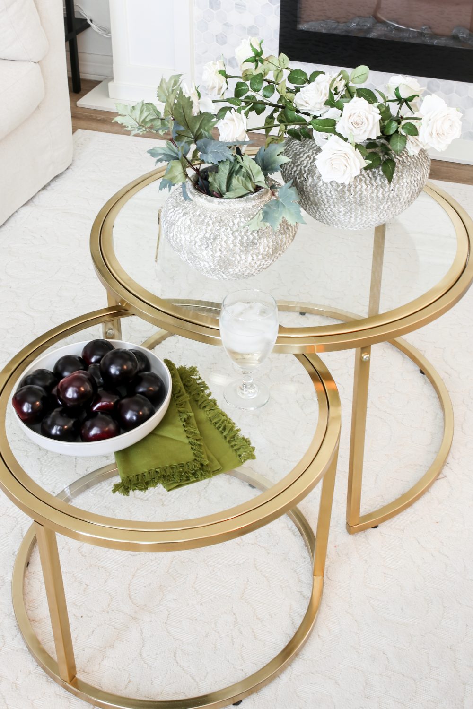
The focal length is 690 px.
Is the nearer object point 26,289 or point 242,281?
point 242,281

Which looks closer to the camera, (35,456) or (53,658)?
(35,456)

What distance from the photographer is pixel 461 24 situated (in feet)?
7.95

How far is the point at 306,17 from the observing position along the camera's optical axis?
2.55 metres

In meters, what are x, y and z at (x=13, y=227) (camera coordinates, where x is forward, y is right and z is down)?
(2.19, -0.70, -0.40)

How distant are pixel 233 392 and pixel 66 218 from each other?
4.55 feet

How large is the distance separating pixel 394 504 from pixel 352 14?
1.90 m

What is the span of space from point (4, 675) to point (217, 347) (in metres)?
0.64

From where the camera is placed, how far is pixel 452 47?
2447 millimetres

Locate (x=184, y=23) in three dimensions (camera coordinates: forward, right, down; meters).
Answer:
(2.67, -0.20, -1.27)

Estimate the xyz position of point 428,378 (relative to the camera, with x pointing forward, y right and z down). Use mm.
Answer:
(1681, 465, 58)

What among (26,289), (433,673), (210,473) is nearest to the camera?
(210,473)

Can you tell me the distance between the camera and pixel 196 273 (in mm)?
1168

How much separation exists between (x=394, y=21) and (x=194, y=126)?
70.2 inches

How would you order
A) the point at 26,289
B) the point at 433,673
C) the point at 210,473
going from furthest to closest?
the point at 26,289 > the point at 433,673 > the point at 210,473

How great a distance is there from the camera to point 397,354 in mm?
1751

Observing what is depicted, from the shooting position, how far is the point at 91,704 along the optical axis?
1.10 m

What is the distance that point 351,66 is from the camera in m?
2.58

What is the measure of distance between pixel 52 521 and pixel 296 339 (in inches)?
17.6

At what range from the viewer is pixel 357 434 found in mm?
1247

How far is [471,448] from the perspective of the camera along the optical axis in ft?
5.01

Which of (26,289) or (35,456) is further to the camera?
(26,289)

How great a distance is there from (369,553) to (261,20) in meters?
2.08
